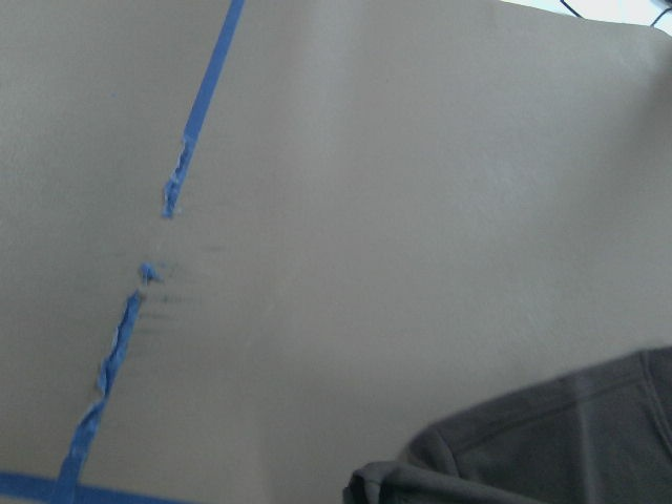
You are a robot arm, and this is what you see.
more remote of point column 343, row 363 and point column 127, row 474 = Point column 343, row 363
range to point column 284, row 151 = 32 centimetres
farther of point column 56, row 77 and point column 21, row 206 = Point column 56, row 77
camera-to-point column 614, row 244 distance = 32 centimetres
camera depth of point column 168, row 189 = 29 centimetres
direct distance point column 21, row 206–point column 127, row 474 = 16 centimetres
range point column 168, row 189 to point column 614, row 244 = 28 centimetres
